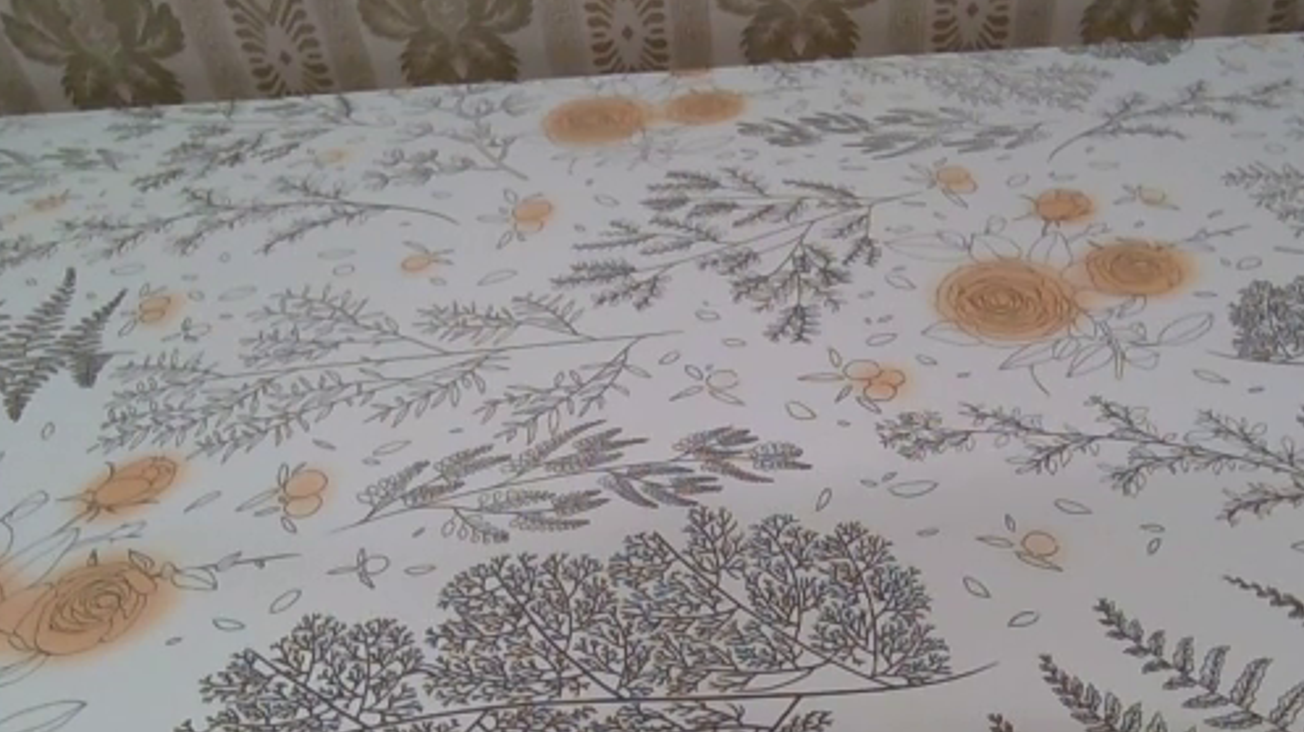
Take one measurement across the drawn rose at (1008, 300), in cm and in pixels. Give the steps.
True size ~ 3.8 cm
Endpoints: (937, 300), (1074, 300)
Size in the image = 1074 - 937 = 137 px
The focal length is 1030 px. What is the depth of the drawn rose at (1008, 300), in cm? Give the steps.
Distance from the camera = focal length * true size / size in the image = 1030 * 3.8 / 137 = 28.6 cm
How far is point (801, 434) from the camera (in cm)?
25.5
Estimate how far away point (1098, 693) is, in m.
0.199
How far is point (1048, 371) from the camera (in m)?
0.268
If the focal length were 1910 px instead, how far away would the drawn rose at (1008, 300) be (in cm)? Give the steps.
Distance from the camera = focal length * true size / size in the image = 1910 * 3.8 / 137 = 53.0 cm
